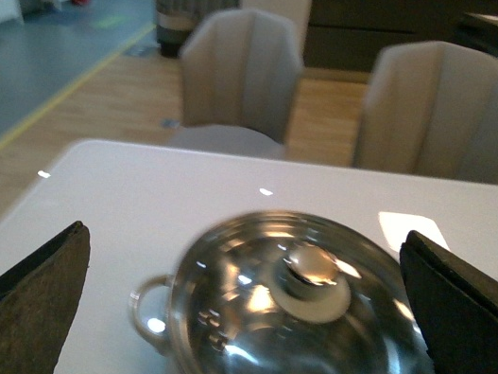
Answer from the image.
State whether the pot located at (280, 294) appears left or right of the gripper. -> right
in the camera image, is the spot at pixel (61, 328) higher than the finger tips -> no
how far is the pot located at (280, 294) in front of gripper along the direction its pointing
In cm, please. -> 16.3 cm
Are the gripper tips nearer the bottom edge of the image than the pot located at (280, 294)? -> no
